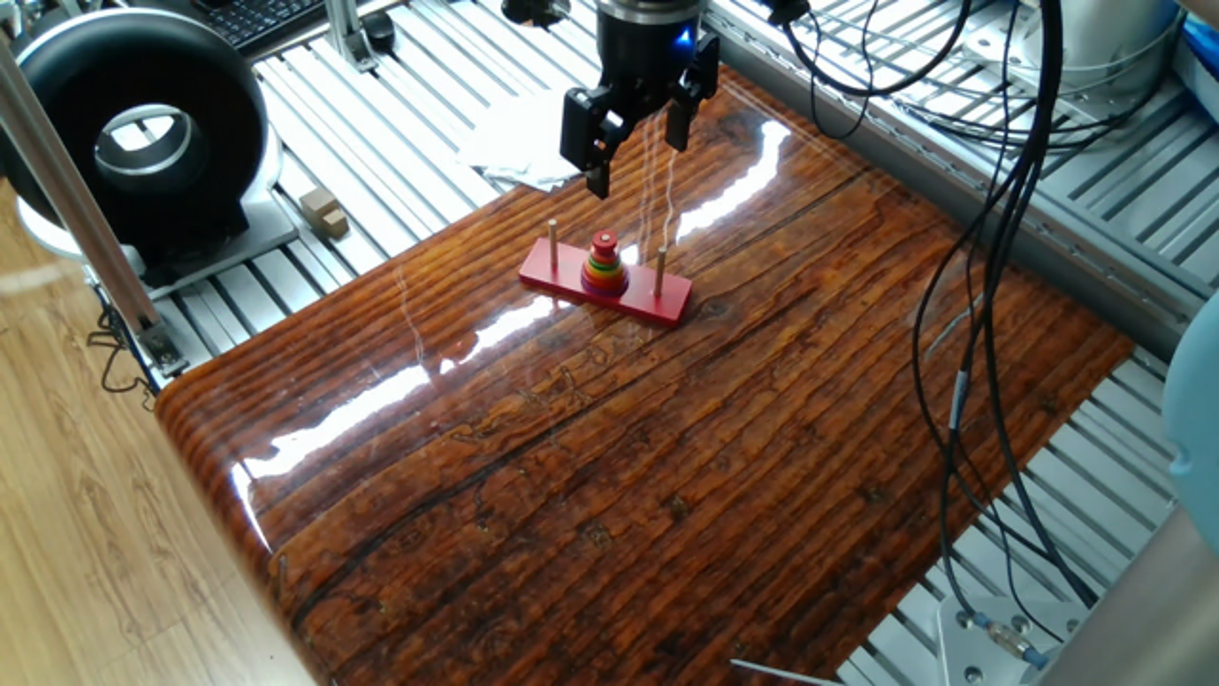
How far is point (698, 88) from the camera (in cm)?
72.8
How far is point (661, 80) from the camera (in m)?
0.674
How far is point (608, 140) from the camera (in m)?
0.675
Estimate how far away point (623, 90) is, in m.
0.651
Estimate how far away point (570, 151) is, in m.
0.675
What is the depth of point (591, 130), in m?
0.651
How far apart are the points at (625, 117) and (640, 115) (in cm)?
2.2
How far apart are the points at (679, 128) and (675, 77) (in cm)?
8.0
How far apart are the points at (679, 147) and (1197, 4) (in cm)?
43.8
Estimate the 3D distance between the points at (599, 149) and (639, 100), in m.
0.049
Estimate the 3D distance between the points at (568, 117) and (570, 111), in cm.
0.6
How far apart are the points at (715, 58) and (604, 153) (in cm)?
12.1
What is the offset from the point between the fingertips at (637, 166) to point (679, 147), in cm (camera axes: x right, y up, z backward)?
3.7, 1.9, -1.4
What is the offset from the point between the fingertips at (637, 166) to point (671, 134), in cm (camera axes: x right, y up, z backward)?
3.0, 3.0, -1.3
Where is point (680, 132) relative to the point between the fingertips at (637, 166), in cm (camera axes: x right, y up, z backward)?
3.7, 2.9, -0.1
